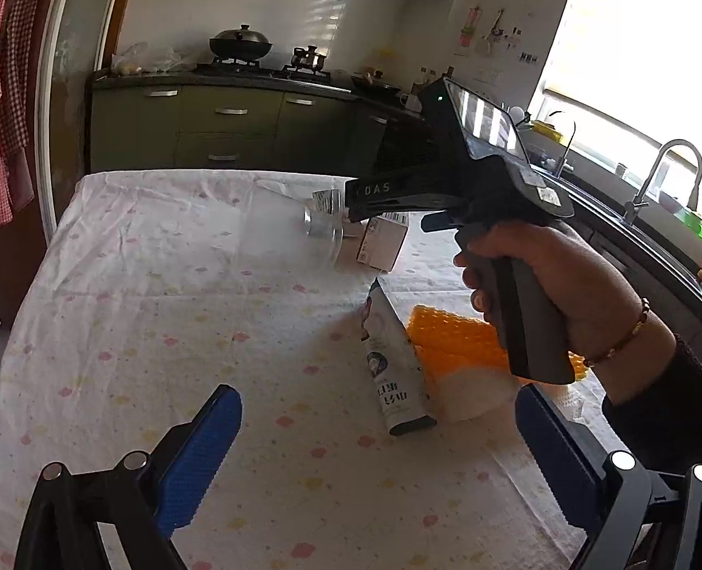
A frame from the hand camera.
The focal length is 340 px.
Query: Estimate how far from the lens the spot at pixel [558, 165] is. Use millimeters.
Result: 1151 millimeters
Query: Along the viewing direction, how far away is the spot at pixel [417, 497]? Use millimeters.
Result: 159 millimeters
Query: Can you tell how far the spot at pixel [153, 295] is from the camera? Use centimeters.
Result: 23.0 centimeters
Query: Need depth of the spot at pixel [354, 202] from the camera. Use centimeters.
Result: 24.8 centimeters
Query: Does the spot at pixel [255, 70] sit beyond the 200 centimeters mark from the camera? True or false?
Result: false
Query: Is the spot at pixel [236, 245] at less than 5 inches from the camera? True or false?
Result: false
